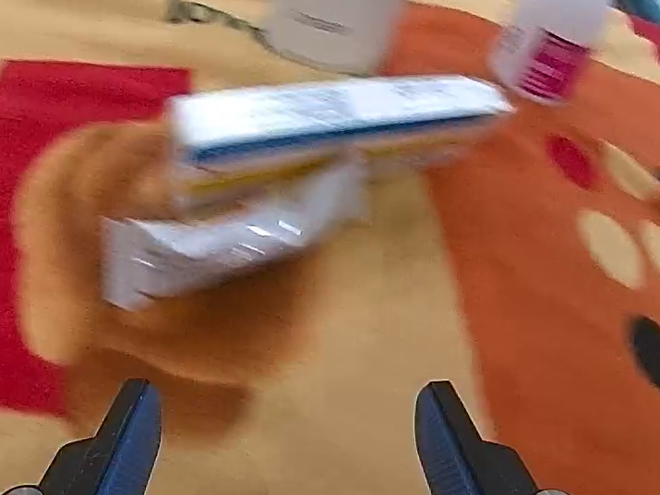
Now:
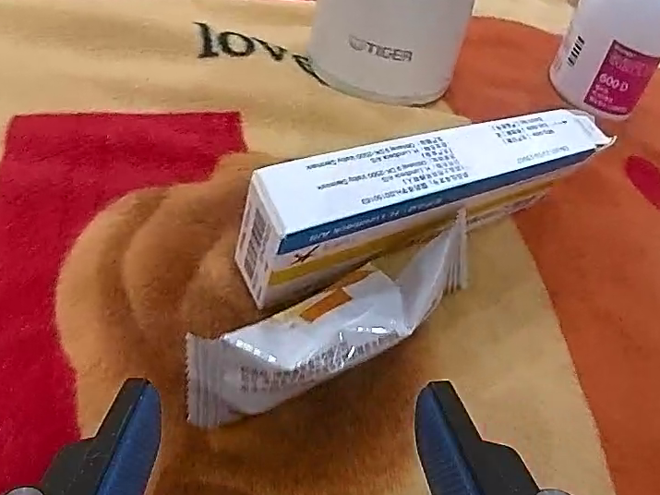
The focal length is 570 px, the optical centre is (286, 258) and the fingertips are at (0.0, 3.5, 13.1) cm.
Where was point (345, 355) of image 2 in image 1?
[241, 255]
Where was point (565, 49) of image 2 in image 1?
[502, 37]
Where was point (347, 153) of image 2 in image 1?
[258, 94]
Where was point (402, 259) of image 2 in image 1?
[297, 184]
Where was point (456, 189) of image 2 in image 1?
[351, 131]
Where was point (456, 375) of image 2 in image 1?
[348, 294]
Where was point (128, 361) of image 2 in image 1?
[67, 251]
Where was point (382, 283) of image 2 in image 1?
[280, 201]
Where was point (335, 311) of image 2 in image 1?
[234, 217]
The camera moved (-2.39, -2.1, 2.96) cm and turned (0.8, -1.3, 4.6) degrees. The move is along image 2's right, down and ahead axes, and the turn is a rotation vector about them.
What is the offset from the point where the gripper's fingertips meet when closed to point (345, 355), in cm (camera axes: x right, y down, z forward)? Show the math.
Same point in image 1: (241, 255)
Lens distortion: small
Corrected for the turn = (241, 255) rotated by (-0.8, 1.3, -4.6) degrees = (254, 266)
Shift in x = 254 − 345 = -91 px
Pixels from centre = 254 − 286 = -32 px
Depth = (focal length × move right − pixels from centre × move ahead) ÷ shift = (570 × (-2.39) − (-32) × 2.96) ÷ (-91) = (-1362.3 − (-94.72)) ÷ (-91) = -1267.58 ÷ (-91) = 13.9 cm
Right of the camera = (x − centre x) × depth ÷ focal length = (345 − 286) × 13.9 ÷ 570 = 1.4 cm
Down from the camera = (y − centre y) × depth ÷ focal length = (355 − 258) × 13.9 ÷ 570 = 2.4 cm
Offset = (right, down, depth) − fingertips = (1.4, 2.4, 13.9) − (0.0, 3.5, 13.1) = (1.4, -1.1, 0.8) cm
Would closing now pinch that exact spot? maybe
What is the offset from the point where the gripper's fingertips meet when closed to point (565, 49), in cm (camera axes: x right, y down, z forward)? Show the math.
Same point in image 1: (502, 37)
Lens distortion: too large to triangulate
Depth by eye ≈ 24.3 cm
Right of the camera ≈ 13.7 cm
Down from the camera ≈ -10.3 cm
Offset = (right, down, depth) − fingertips = (13.7, -10.3, 24.3) − (0.0, 3.5, 13.1) = (13.7, -13.8, 11.2) cm
Would closing now pinch that exact spot? no
